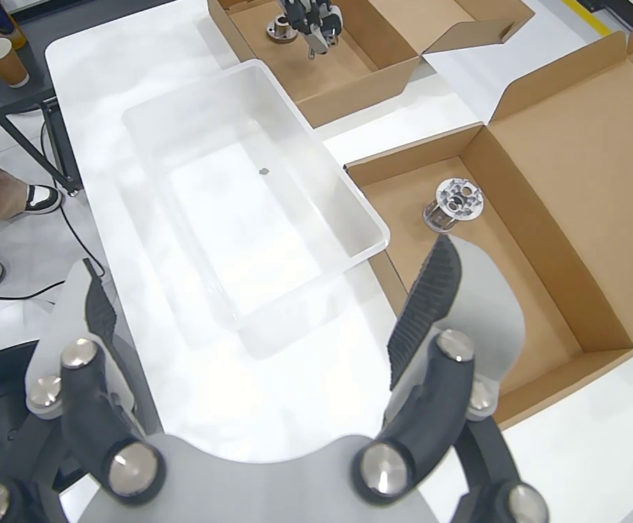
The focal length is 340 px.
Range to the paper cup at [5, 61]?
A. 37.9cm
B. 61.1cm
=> B
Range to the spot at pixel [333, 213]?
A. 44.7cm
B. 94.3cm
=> A
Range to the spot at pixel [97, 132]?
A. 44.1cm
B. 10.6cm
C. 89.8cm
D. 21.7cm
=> A
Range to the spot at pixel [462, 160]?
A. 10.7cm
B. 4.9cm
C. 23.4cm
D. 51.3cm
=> D
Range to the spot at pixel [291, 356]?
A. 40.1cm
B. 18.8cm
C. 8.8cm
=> A
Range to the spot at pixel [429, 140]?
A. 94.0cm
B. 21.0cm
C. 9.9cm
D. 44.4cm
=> D
